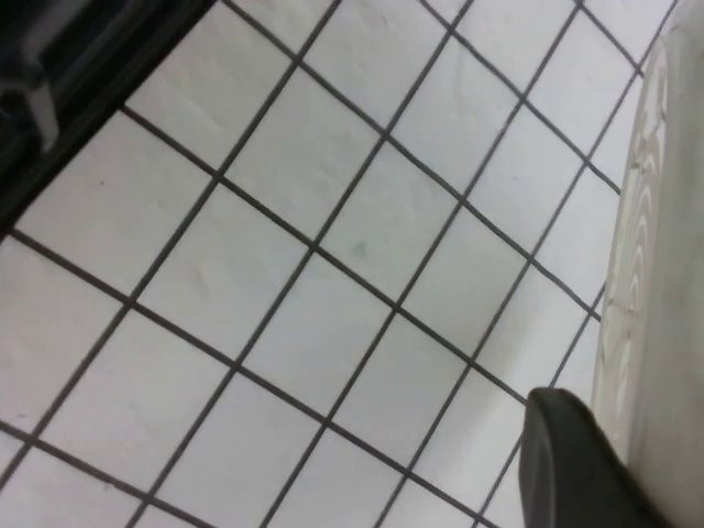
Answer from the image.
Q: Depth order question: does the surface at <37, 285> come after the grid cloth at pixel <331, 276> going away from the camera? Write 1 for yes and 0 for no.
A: 0
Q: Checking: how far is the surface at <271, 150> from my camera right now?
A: 9.3 inches.
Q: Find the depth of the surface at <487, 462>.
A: 11.2 inches.
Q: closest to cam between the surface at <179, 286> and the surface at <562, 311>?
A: The surface at <179, 286>.
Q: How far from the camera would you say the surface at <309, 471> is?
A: 9.9 inches.
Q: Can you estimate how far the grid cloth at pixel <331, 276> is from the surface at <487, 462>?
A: 4.3 inches.
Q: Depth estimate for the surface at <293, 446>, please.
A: 9.7 inches.
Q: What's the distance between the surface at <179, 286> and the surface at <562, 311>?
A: 6.6 inches.
